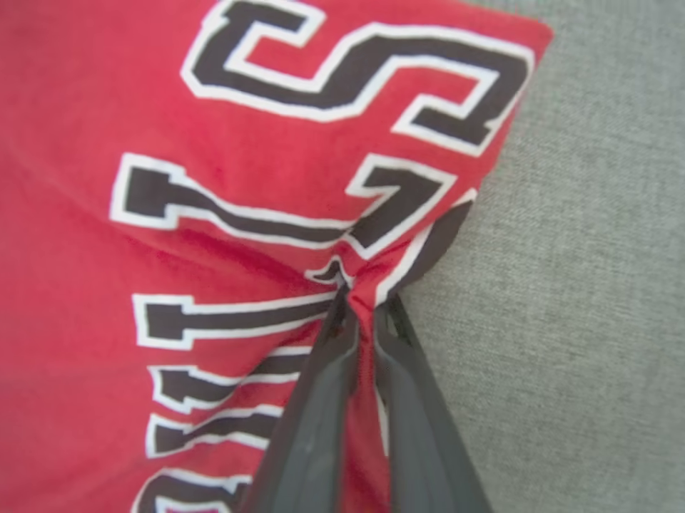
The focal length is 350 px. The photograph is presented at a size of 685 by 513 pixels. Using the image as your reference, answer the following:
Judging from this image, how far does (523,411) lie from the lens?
9.3cm

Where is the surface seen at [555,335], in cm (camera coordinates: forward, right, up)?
(9.2, 6.1, -2.3)

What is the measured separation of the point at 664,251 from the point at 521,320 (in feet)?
0.150

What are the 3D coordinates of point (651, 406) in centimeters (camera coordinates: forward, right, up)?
(8.7, 9.0, -4.4)

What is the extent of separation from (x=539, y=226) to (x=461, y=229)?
22 mm

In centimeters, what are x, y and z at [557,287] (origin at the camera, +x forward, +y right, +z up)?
(9.2, 6.1, -0.9)

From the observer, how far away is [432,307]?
0.098 meters

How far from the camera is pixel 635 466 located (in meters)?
0.087

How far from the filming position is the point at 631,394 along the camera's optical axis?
0.088 meters

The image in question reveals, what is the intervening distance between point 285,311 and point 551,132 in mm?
90

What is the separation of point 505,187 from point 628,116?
0.042 metres

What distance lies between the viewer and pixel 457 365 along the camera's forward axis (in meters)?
0.096

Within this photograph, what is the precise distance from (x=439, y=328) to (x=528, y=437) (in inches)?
1.66

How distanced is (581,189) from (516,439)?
0.076 metres

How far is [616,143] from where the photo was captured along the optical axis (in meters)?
0.092

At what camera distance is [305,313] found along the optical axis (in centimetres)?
9.3

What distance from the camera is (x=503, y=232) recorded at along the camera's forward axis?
0.313 ft

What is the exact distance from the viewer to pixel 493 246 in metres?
0.096
